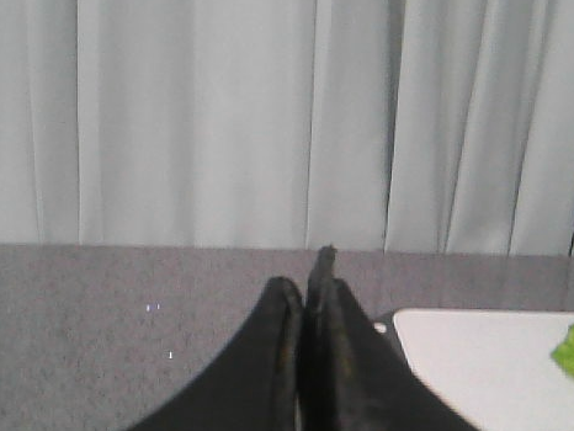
The camera is separated from the board @ (472, 370) by 59.6 cm.
From where the picture was taken, the surface at (485, 142) is about 82.0 cm away.
The z-distance from the camera to the surface at (60, 171) is 81.2 cm.
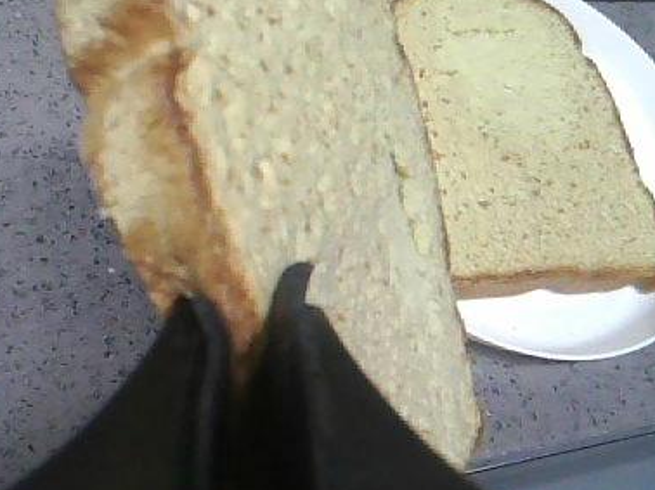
The camera is separated from the bread @ (272, 139) by 12.9 cm.
From where the picture was taken, the surface at (501, 258) is about 31.0 cm away.
The z-distance from the camera to the surface at (425, 407) is 17.1 cm.
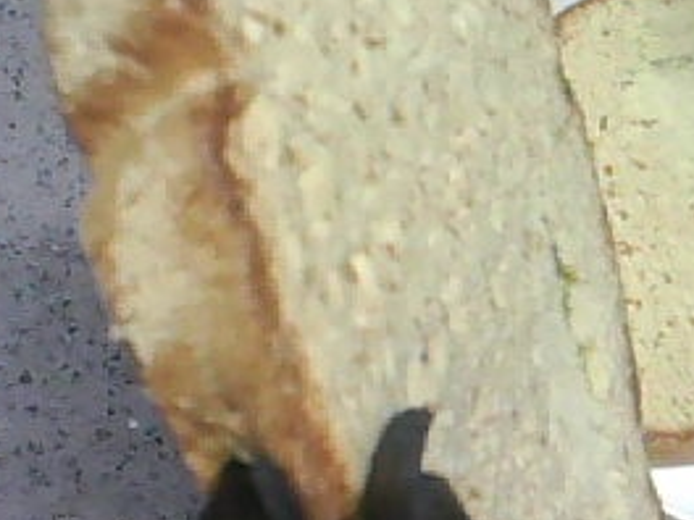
The camera is separated from the bread @ (371, 221) by 13.0 cm.
From where the picture was taken, the surface at (679, 64) is about 34.8 cm away.
The z-distance from the camera to the surface at (385, 392) is 12.5 cm.
